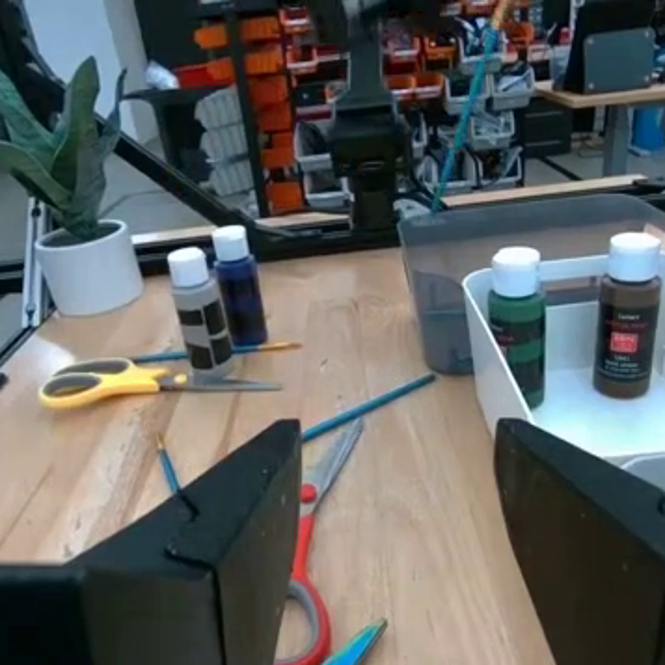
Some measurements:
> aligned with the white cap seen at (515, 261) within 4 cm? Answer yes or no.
no
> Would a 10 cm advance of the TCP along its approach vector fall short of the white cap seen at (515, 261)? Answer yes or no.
yes
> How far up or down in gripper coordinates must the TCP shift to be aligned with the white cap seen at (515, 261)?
2.6 cm down
